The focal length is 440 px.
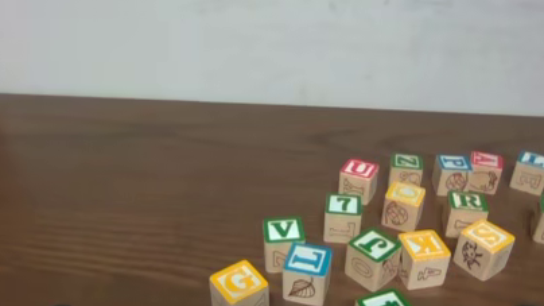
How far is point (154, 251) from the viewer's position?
14.20 inches

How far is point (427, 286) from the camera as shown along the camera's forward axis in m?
0.32

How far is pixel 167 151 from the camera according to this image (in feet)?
1.68

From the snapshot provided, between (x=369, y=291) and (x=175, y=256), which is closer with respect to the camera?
(x=369, y=291)

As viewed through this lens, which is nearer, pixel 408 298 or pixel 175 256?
pixel 408 298

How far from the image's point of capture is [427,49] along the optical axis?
22.30 inches

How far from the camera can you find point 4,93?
684mm

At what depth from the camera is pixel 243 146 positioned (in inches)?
20.40

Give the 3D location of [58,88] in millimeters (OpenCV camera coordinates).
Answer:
(-319, -96, 670)

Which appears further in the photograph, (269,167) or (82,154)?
(82,154)

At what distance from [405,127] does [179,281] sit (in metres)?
0.36

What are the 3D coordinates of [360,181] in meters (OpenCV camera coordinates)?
(0.082, 0.026, 0.401)

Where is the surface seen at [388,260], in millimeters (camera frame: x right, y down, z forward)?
(84, 77, 308)

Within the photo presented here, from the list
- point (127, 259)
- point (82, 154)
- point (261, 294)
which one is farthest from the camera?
point (82, 154)

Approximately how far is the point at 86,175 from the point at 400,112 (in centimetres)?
40.2

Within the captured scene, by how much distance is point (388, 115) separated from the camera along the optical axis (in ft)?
1.93

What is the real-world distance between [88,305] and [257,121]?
326 millimetres

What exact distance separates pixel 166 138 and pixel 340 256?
0.937 ft

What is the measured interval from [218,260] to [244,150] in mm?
185

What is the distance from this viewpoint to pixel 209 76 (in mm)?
627

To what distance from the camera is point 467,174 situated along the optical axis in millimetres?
406

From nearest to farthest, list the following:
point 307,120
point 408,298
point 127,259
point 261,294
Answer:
point 261,294, point 408,298, point 127,259, point 307,120

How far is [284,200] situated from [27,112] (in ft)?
1.35
